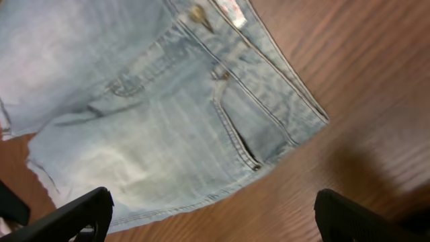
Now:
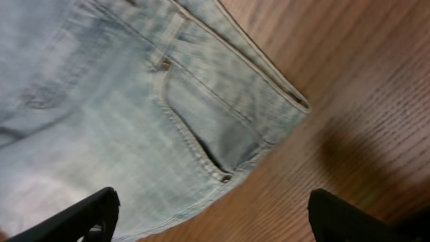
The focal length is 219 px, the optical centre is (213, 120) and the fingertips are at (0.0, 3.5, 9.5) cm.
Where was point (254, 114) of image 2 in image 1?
[287, 119]
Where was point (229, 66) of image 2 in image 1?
[274, 82]
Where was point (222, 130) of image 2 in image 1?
[259, 129]
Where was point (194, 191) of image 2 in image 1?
[229, 175]
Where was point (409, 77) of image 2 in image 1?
[405, 108]
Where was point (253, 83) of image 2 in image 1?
[290, 96]
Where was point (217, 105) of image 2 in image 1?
[259, 110]
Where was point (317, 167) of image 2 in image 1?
[328, 169]
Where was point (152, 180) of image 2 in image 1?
[195, 164]
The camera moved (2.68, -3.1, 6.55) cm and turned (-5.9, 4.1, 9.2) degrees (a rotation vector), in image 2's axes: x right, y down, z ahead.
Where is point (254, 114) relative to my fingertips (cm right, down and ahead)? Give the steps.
In image 1: (287, 119)
Lens distortion: small
Without the rotation = (287, 119) rotated by (5.9, -4.1, -9.2) degrees = (268, 86)
Disparity in y = 86 − 114 = -28 px
Pixels from centre = 86 − 120 = -34 px
Depth = (focal length × move down − pixels from centre × move ahead) ÷ disparity = (219 × (-3.1) − (-34) × 6.55) ÷ (-28) = (-678.9 − (-222.7)) ÷ (-28) = -456.2 ÷ (-28) = 16.3 cm
Right of the camera = (x − centre x) × depth ÷ focal length = (254 − 213) × 16.3 ÷ 219 = 3.1 cm
Down from the camera = (y − centre y) × depth ÷ focal length = (114 − 120) × 16.3 ÷ 219 = -0.4 cm
From the fingertips = (right, down, depth) − fingertips = (3.1, -0.4, 16.3) − (0.0, 3.5, 9.5) = (3.1, -3.9, 6.8) cm
Between the fingers? no
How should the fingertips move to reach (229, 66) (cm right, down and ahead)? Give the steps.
In image 1: (274, 82)
Lens distortion: small
Without the rotation = (274, 82) rotated by (5.9, -4.1, -9.2) degrees = (250, 51)
Disparity in x = 250 − 229 = 21 px
Pixels from centre = 250 − 213 = 37 px
Depth = (focal length × move right − pixels from centre × move ahead) ÷ disparity = (219 × 2.68 − 37 × 6.55) ÷ 21 = (586.92 − 242.35) ÷ 21 = 344.57 ÷ 21 = 16.4 cm
Right of the camera = (x − centre x) × depth ÷ focal length = (229 − 213) × 16.4 ÷ 219 = 1.2 cm
Down from the camera = (y − centre y) × depth ÷ focal length = (66 − 120) × 16.4 ÷ 219 = -4.0 cm
From the fingertips = (right, down, depth) − fingertips = (1.2, -4.0, 16.4) − (0.0, 3.5, 9.5) = (1.2, -7.5, 6.9) cm
Between the fingers? no
